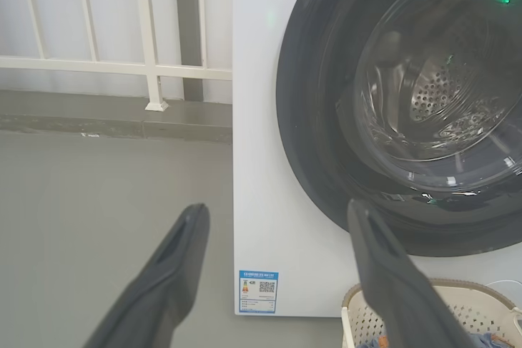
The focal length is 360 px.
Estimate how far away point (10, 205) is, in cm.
87.3
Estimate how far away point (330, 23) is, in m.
0.379
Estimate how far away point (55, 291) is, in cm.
66.4
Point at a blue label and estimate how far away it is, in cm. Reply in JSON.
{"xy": [259, 291], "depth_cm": 59.1}
